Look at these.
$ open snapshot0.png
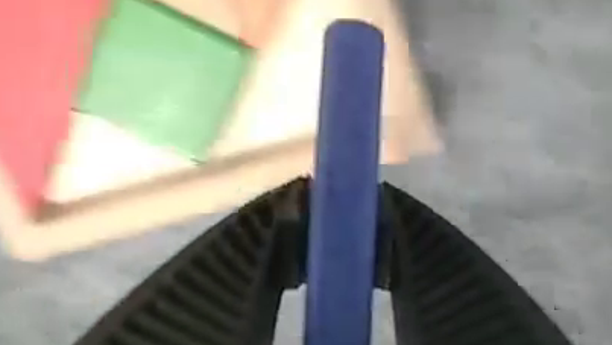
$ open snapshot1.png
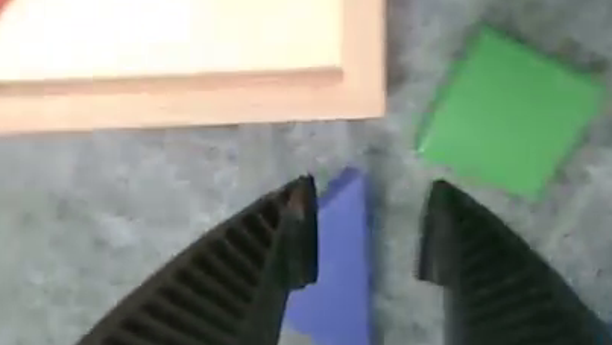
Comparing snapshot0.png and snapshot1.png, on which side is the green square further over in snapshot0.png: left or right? left
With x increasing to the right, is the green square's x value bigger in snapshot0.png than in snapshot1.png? no
